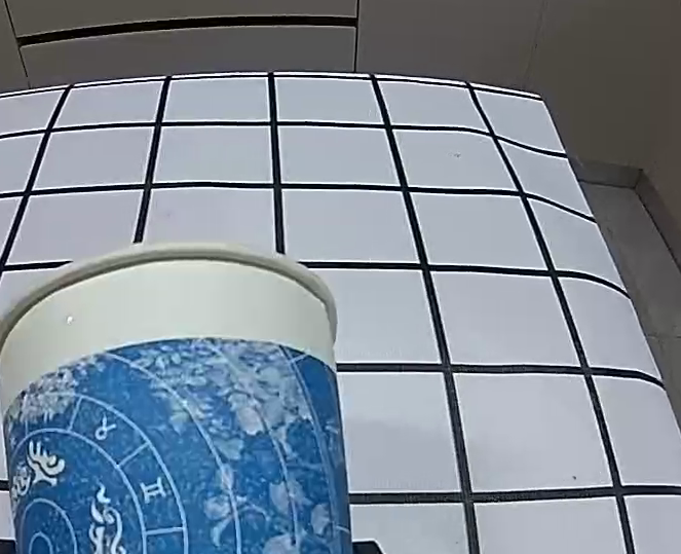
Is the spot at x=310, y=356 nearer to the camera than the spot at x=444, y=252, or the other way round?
The spot at x=310, y=356.
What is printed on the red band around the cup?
The band is blue, not red; it bears zodiac-style symbols and pale floral shapes.
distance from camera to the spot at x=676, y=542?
It's about 15.3cm away.
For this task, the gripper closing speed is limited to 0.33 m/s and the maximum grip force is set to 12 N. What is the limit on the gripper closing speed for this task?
0.33 m/s
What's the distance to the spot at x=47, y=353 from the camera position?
The depth is 8.9cm.
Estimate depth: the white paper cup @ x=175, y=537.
About 7.7cm.
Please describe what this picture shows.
A patterned paper cup is seen close up in front of a surface covered with a white and black grid pattern, with plain panels and part of the floor in the background.
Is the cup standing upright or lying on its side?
The cup is standing upright.
